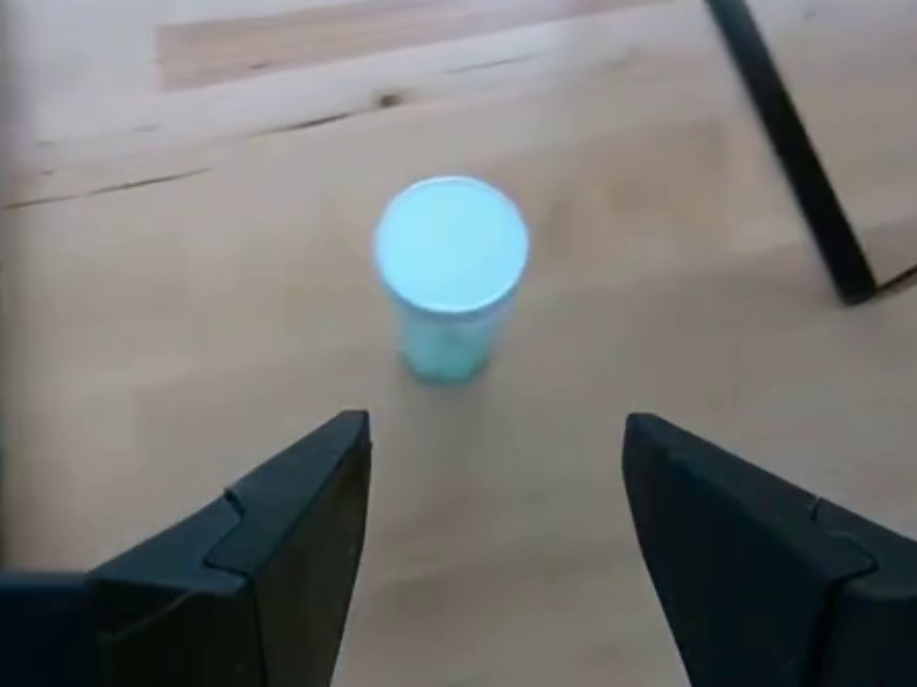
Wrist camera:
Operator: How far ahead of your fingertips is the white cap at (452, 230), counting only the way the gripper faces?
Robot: Approx. 1.7 cm.
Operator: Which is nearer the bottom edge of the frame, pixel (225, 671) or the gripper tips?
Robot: Pixel (225, 671).
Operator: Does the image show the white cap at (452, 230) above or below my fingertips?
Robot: Above.
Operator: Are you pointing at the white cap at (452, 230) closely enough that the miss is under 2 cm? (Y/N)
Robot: N.
